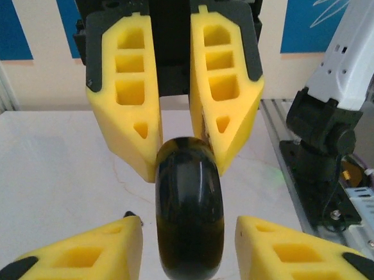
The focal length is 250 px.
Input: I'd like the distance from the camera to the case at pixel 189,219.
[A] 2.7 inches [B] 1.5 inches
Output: [A]
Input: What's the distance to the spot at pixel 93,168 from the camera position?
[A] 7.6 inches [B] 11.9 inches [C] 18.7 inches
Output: [C]
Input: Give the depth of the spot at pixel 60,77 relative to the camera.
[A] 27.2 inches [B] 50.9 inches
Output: [A]
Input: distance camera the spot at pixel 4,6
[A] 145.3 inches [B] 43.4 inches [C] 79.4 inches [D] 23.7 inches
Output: [D]
